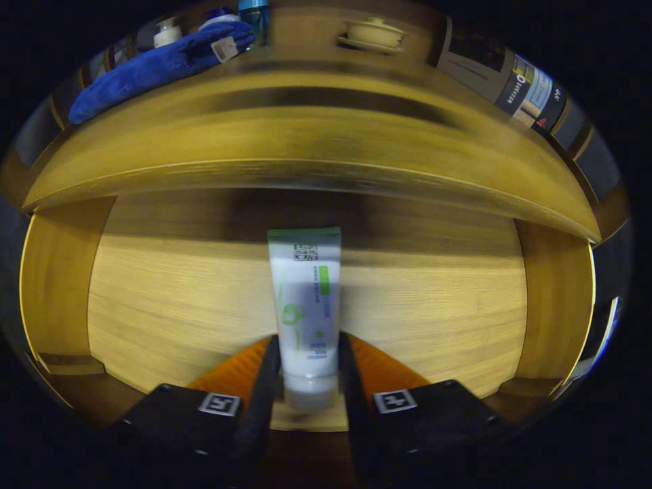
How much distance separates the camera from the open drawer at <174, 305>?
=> Approx. 14.0 cm
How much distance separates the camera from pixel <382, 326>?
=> Approx. 15.2 cm
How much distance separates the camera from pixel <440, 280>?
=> Approx. 16.6 cm
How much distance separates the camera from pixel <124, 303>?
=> Approx. 13.3 cm
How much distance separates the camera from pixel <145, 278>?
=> Approx. 14.3 cm
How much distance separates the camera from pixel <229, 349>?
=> Approx. 13.6 cm
